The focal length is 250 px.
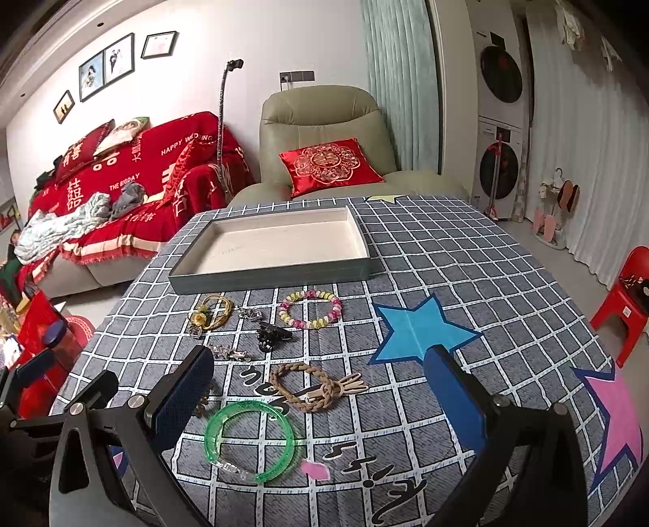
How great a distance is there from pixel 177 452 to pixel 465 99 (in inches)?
65.60

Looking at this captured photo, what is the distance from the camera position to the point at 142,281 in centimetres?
37.4

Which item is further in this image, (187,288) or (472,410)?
(187,288)

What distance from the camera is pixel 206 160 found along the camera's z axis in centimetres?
114.1

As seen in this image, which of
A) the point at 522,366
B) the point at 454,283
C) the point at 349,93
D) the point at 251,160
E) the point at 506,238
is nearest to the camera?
the point at 522,366

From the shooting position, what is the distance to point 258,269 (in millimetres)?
314

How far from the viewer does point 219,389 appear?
20.9 cm

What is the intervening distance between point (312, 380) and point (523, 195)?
8.424 feet

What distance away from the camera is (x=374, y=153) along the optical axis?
4.183ft

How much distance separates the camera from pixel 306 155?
3.642 ft

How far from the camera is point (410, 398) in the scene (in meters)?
0.19

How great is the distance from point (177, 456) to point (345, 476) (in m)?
0.14

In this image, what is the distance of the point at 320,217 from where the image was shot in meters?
0.49

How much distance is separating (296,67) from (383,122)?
833mm

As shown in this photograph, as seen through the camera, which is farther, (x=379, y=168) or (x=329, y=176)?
(x=379, y=168)

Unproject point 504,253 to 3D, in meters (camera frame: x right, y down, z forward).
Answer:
(0.342, -0.044, 0.362)

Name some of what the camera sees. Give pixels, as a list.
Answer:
- green bangle (249,440)
- braided rope bracelet (314,384)

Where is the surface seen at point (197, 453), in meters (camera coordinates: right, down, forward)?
(-0.102, 0.149, 0.153)
